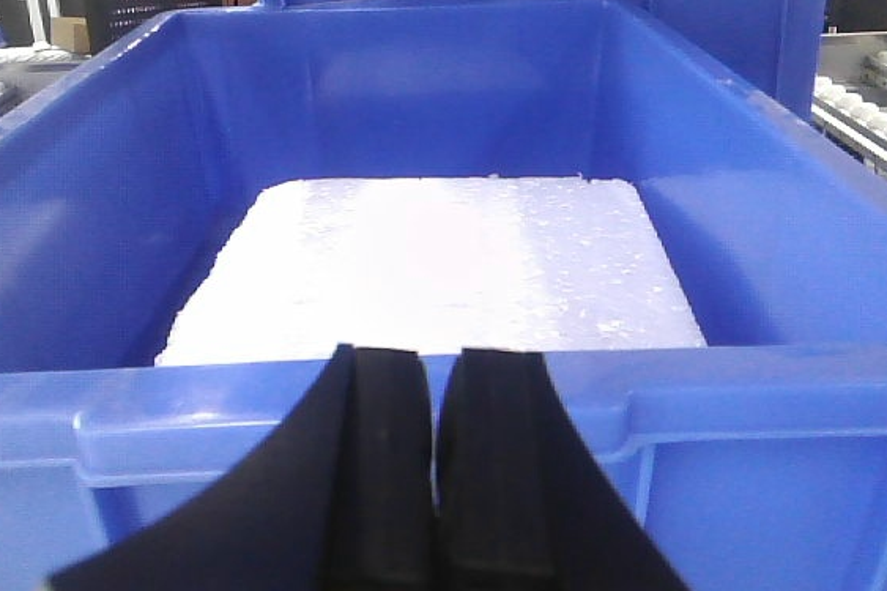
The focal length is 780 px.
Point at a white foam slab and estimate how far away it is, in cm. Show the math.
Position in the image: (432, 265)
Edge pixels: (210, 274), (666, 257)
Apparent size = sqrt((666 - 210)**2 + (274 - 257)**2) = 456 px
Physical size ~ 24.9 cm
Distance from the camera = focal length * physical size / apparent size = 780 * 24.9 / 456 = 42.6 cm
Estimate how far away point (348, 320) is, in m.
0.360
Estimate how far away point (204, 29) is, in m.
0.620
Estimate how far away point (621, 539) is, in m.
0.079
